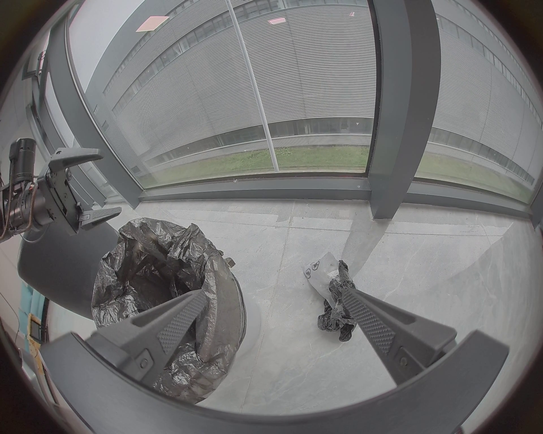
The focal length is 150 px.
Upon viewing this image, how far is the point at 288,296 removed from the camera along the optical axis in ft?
1.078

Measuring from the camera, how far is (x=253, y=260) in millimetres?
414

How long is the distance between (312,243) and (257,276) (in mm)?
176

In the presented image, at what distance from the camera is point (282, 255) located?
40.5 centimetres

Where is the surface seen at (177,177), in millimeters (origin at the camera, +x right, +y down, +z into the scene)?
(-523, -230, 723)

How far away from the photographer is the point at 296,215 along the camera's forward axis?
1.581ft

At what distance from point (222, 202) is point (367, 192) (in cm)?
55.8

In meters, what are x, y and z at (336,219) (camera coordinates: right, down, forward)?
(0.202, 0.005, 0.434)

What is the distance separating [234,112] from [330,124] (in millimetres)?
304

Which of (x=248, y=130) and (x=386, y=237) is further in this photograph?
(x=248, y=130)

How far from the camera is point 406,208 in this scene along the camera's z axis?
0.385 meters

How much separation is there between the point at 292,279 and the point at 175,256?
0.279 m

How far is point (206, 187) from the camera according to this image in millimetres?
650

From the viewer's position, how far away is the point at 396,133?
22.2 cm

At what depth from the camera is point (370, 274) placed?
30.7 cm

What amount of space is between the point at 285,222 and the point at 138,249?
0.393 m

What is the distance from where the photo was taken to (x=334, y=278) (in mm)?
259

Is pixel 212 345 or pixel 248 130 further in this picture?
pixel 248 130

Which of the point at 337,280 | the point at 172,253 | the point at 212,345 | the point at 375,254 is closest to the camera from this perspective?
the point at 212,345

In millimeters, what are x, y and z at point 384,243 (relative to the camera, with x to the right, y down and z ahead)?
(316, 70, 344)

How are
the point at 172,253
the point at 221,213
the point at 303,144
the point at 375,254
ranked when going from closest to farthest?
the point at 172,253
the point at 375,254
the point at 303,144
the point at 221,213

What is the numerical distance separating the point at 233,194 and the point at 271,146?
0.242 meters

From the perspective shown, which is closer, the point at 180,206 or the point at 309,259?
the point at 309,259
